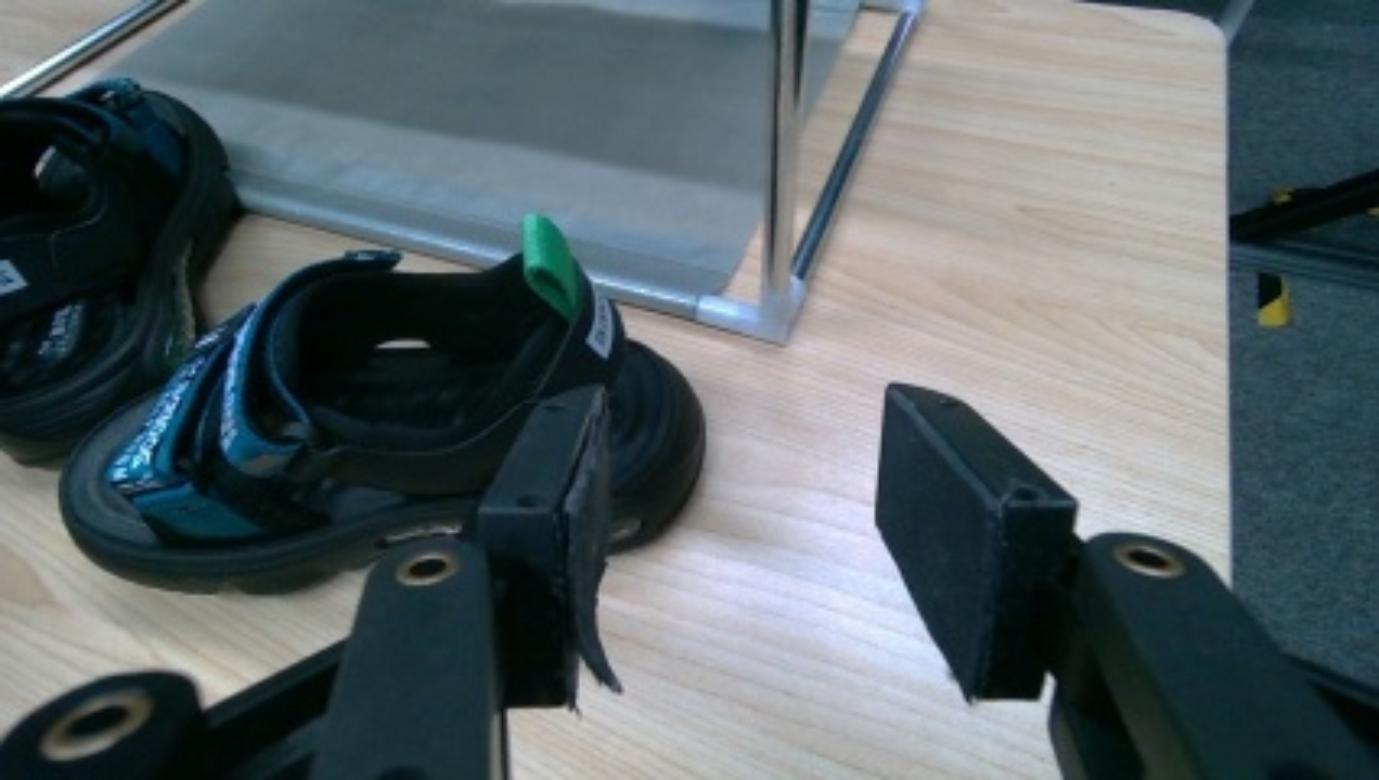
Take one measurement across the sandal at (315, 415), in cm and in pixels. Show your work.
Physical span ≈ 18.1 cm
Edge pixels: (82, 444), (676, 371)
Apparent span = sqrt((676 - 82)^2 + (444 - 371)^2) = 598 px
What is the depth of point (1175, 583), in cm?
6.3
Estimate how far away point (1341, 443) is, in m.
0.918
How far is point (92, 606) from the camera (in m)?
0.224
